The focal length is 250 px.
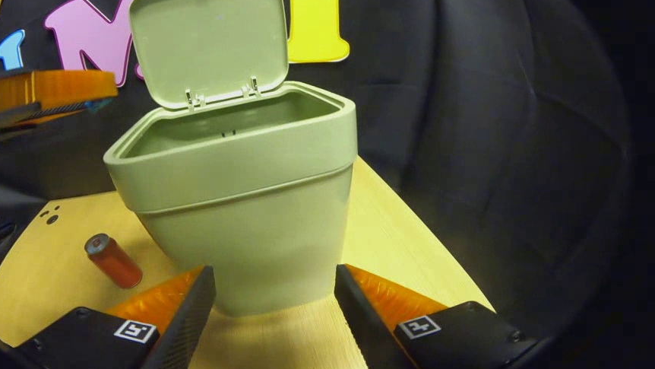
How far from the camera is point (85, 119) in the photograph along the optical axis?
0.337 meters

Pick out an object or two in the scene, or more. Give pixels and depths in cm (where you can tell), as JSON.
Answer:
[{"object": "tabletop", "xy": [270, 357]}, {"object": "red pop can", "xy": [113, 260], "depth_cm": 25.9}]

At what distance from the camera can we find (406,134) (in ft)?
2.286

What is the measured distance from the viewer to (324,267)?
0.858 ft

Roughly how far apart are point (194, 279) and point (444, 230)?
0.733m

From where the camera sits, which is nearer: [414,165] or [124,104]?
[124,104]

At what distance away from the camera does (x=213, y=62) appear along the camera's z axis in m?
0.242

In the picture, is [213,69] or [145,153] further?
[213,69]

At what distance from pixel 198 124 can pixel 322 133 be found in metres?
0.215

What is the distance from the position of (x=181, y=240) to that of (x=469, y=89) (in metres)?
0.653

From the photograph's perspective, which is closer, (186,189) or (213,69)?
(186,189)

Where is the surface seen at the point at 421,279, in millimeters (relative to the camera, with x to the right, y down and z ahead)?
(157, 168, 340)

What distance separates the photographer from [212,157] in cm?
13.2

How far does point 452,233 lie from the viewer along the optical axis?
0.665 metres

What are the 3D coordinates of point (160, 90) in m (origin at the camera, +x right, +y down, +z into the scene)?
(-0.206, -0.136, 0.234)

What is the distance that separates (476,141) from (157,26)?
68.3cm

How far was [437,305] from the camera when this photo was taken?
9.4 cm

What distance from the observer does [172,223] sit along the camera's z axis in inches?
5.86
